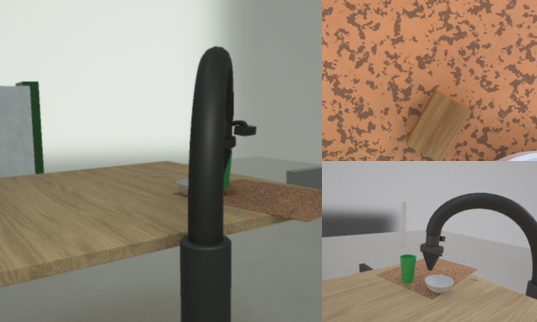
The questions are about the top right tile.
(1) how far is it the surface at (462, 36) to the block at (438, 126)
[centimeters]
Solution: Estimated: 6.5 cm.
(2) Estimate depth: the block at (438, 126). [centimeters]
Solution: It's roughly 15.8 cm from the lens.
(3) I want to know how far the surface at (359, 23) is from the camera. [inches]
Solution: That's 6.4 in.
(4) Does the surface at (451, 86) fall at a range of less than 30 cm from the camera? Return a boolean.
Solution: true
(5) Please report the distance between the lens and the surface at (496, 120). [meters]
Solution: It's roughly 0.174 m from the lens.
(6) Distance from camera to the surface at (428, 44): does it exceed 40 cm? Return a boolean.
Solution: false
